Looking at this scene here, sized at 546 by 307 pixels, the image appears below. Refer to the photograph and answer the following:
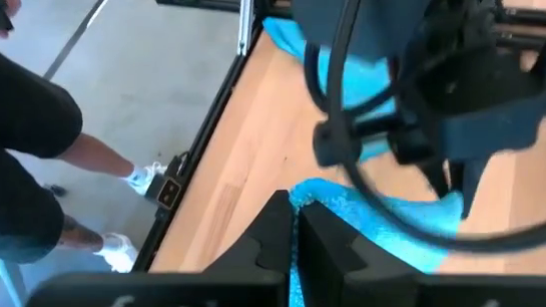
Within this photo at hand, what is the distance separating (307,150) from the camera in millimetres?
548

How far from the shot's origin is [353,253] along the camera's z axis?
0.067 meters

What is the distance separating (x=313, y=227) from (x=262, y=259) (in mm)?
21

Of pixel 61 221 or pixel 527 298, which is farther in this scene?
pixel 61 221

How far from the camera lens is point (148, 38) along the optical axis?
1966 millimetres

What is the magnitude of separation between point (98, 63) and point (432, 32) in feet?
7.121

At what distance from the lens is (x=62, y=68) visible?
1.998 m

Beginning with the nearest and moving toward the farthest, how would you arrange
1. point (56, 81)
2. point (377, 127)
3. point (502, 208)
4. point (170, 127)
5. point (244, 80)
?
point (377, 127), point (502, 208), point (244, 80), point (170, 127), point (56, 81)

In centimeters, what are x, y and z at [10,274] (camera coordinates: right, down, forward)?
(-108.9, 50.2, 128.6)

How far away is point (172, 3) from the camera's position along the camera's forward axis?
0.756m

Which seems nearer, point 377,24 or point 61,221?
point 377,24

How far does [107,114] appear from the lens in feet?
5.765

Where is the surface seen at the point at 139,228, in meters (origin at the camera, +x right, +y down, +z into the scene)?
(-0.599, 0.335, 1.430)

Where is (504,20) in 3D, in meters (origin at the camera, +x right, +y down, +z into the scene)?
(0.398, -0.228, 0.573)

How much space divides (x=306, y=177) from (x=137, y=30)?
6.325 ft

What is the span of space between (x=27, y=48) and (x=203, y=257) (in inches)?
96.73

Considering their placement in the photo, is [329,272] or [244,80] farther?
[244,80]

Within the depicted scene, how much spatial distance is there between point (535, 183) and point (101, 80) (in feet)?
6.688

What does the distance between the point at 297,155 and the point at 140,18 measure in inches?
77.59

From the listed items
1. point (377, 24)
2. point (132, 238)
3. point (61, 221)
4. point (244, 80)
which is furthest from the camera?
point (132, 238)

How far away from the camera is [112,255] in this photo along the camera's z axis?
1.296 metres

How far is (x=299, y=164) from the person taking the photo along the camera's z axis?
54.0cm

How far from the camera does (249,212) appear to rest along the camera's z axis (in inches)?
20.40
